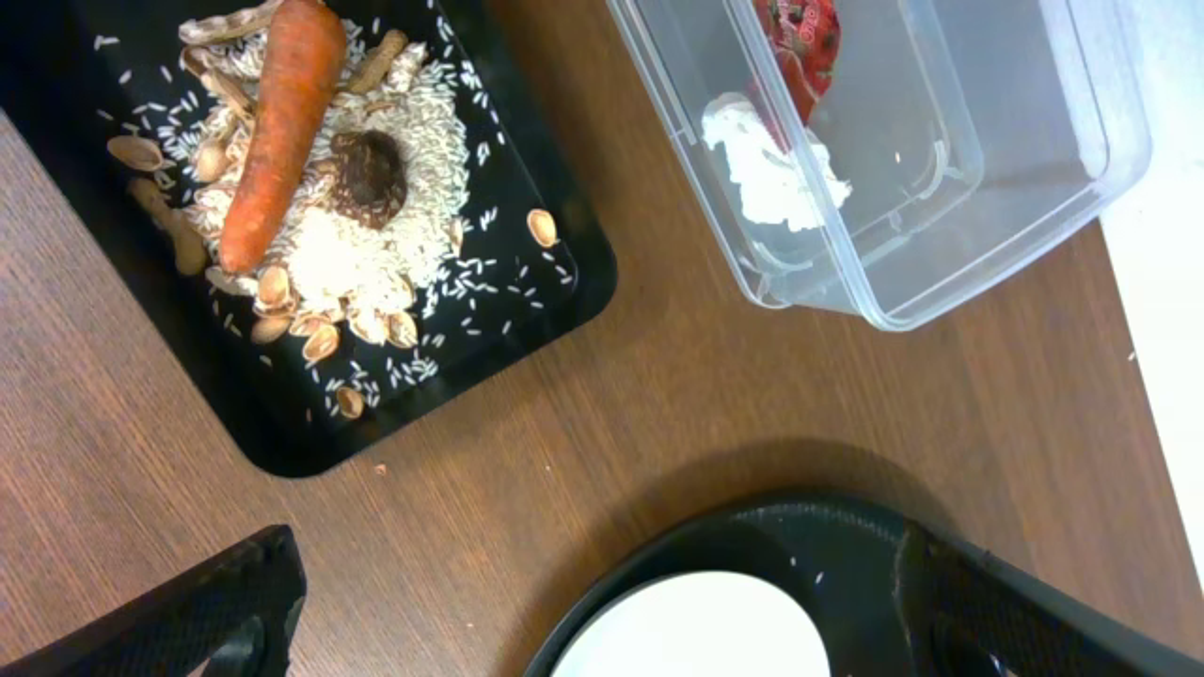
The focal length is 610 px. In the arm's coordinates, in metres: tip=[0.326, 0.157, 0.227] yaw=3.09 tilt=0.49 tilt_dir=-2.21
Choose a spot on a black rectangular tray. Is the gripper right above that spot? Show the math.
Black rectangular tray: pixel (546, 299)
Going straight down, the gripper lands at: (478, 382)
Gap right in the picture ≈ 0.037 m
Gap up in the picture ≈ 0.042 m
Picture right, in the arm's axes = (cos(yaw), sin(yaw)) = (cos(3.09), sin(3.09)) = (-0.999, 0.052)
Picture up, in the arm's axes = (-sin(yaw), cos(yaw)) = (-0.052, -0.999)
Move = gap right · picture right + gap up · picture up = 0.037 · (-0.999, 0.052) + 0.042 · (-0.052, -0.999) = (-0.039, -0.040) m
Goal = tip + move = (0.326, 0.157) + (-0.039, -0.040) = (0.287, 0.117) m
Distance to move = √((-0.039)² + (-0.040)²) = 0.056 m
Lined up (within 0.02 m)? 0.056 ≥ 0.02, so no
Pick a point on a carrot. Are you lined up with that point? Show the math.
Carrot: pixel (283, 123)
Going straight down, the gripper lands at: (478, 382)
Gap right in the picture ≈ -0.083 m
Gap up in the picture ≈ 0.116 m
Picture right, in the arm's axes = (cos(yaw), sin(yaw)) = (cos(3.09), sin(3.09)) = (-0.999, 0.052)
Picture up, in the arm's axes = (-sin(yaw), cos(yaw)) = (-0.052, -0.999)
Move = gap right · picture right + gap up · picture up = -0.083 · (-0.999, 0.052) + 0.116 · (-0.052, -0.999) = (0.077, -0.120) m
Goal = tip + move = (0.326, 0.157) + (0.077, -0.120) = (0.403, 0.037) m
Distance to move = √(0.077² + (-0.120)²) = 0.143 m
Lined up (within 0.02 m)? 0.143 ≥ 0.02, so no
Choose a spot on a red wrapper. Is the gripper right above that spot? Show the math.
Red wrapper: pixel (800, 29)
Going straight down, the gripper lands at: (478, 382)
Gap right in the picture ≈ 0.169 m
Gap up in the picture ≈ 0.189 m
Picture right, in the arm's axes = (cos(yaw), sin(yaw)) = (cos(3.09), sin(3.09)) = (-0.999, 0.052)
Picture up, in the arm's axes = (-sin(yaw), cos(yaw)) = (-0.052, -0.999)
Move = gap right · picture right + gap up · picture up = 0.169 · (-0.999, 0.052) + 0.189 · (-0.052, -0.999) = (-0.179, -0.180) m
Goal = tip + move = (0.326, 0.157) + (-0.179, -0.180) = (0.147, -0.023) m
Distance to move = √((-0.179)² + (-0.180)²) = 0.254 m
Lined up (within 0.02 m)? 0.254 ≥ 0.02, so no
